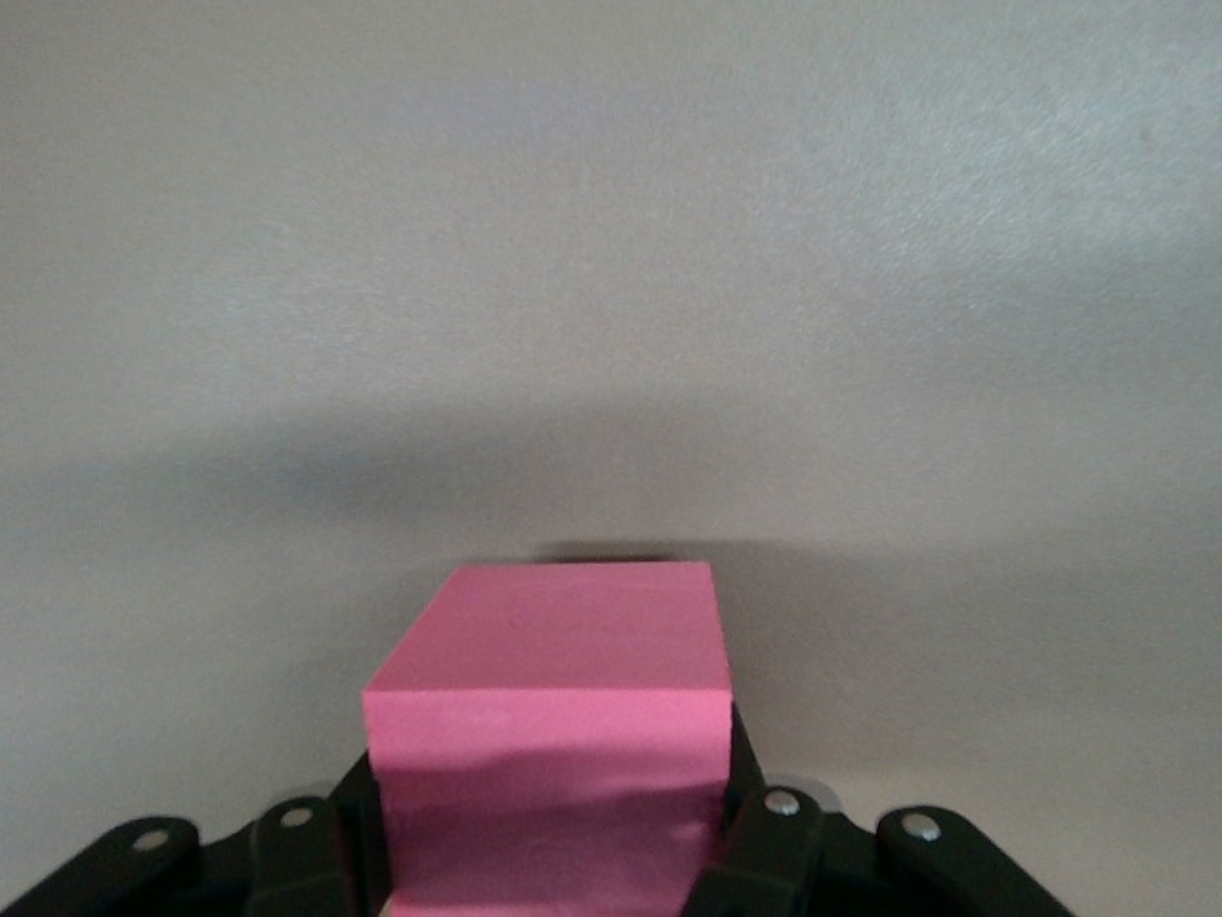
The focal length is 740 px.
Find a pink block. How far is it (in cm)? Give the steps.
Position in the image: (548, 707)
Opposite edges: (369, 739), (728, 739)
Size in the image = 728 − 369 = 359 px
Physical size ≈ 5.7 cm
Depth = focal length × physical size ÷ size in the image = 740 × 5.7 ÷ 359 = 11.7 cm
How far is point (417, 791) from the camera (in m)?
0.119
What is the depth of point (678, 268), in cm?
18.2
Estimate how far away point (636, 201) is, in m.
0.180
